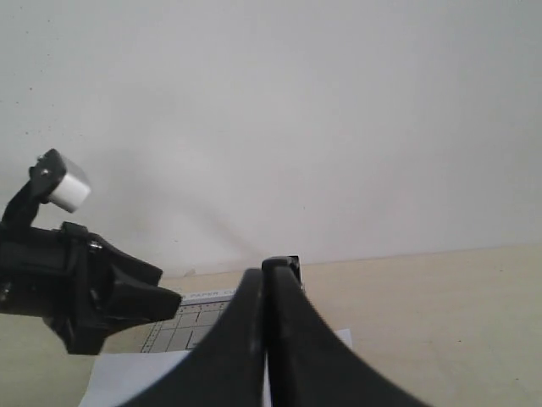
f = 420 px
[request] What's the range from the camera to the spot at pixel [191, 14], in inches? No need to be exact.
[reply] 23 in.
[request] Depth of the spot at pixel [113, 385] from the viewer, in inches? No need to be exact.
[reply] 16 in.
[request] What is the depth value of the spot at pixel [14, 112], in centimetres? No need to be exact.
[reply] 65 cm.
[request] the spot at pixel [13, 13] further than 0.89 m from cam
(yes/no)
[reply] No.
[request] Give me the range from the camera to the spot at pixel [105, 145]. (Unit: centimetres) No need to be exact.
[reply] 65 cm.
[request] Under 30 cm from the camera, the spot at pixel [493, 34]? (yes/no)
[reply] No.
